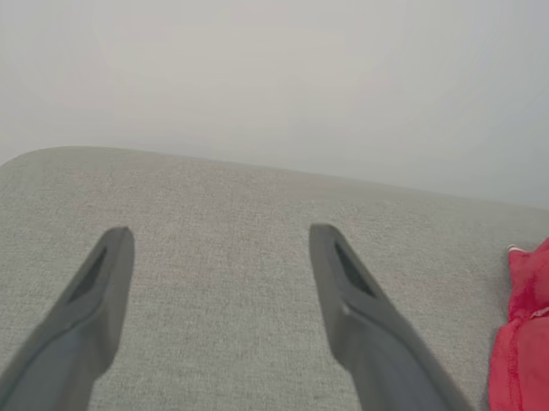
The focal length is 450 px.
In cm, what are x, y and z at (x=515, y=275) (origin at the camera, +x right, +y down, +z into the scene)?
(18.0, 5.2, 35.8)

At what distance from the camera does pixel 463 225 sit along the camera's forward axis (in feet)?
1.379

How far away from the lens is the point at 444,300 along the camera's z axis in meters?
0.337

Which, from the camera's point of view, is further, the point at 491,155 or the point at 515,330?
the point at 491,155

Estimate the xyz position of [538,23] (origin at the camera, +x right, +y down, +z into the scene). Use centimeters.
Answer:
(36.3, -25.2, 62.3)

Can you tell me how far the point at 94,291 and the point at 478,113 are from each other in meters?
0.719

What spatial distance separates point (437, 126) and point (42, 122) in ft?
1.997

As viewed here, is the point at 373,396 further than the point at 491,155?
No

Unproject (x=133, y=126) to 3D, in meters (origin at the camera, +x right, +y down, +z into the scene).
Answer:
(-0.217, -0.120, 0.659)

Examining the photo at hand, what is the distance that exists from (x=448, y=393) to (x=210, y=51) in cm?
59.8

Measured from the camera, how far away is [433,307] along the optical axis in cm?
33.0

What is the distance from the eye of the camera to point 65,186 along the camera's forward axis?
402 millimetres

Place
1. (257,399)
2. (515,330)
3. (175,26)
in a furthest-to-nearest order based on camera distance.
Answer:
1. (175,26)
2. (515,330)
3. (257,399)

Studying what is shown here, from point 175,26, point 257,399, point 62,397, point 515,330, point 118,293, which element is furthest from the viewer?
point 175,26

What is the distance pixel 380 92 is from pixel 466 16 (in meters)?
0.149

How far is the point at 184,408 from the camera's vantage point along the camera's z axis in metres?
0.247

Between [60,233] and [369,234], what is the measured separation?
254 mm

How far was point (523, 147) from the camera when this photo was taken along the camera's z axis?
738mm

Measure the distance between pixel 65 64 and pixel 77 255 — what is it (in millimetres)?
391

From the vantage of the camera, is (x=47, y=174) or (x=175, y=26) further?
(x=175, y=26)

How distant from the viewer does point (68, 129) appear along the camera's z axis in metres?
0.655

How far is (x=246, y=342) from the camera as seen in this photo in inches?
11.23

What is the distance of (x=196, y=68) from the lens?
614 millimetres
